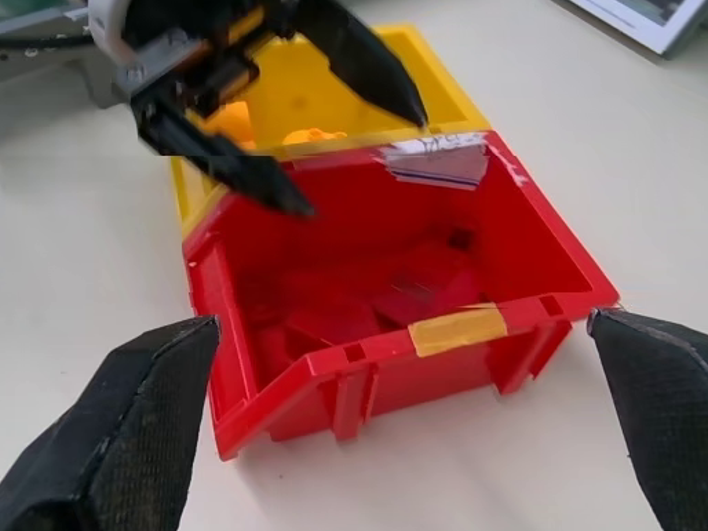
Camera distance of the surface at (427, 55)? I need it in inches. Roughly 13.5 in from the viewpoint.
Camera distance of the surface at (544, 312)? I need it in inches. Roughly 8.9 in from the viewpoint.
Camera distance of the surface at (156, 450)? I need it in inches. Roughly 2.8 in from the viewpoint.
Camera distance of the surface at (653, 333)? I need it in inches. Roughly 3.2 in from the viewpoint.
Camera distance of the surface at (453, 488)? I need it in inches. Roughly 9.9 in from the viewpoint.
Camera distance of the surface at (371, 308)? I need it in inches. Roughly 11.7 in from the viewpoint.
